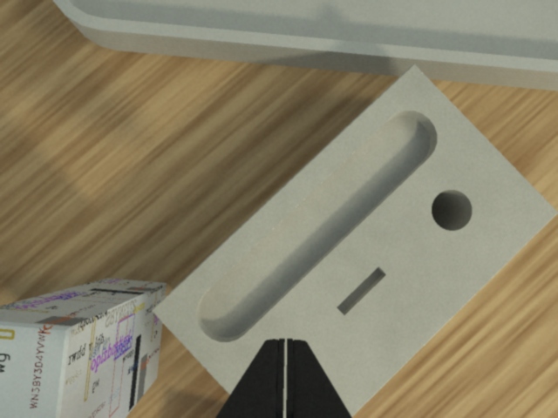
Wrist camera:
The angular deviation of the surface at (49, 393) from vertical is 90 deg.
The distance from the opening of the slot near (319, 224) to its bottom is 0.8 centimeters.
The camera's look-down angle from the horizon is 86 deg.
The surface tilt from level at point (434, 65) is 90 deg.
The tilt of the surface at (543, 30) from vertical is 90 deg.
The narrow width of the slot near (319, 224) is 2.2 centimeters.
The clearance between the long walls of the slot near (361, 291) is 0.4 centimeters.
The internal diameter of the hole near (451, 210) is 1.7 centimeters.
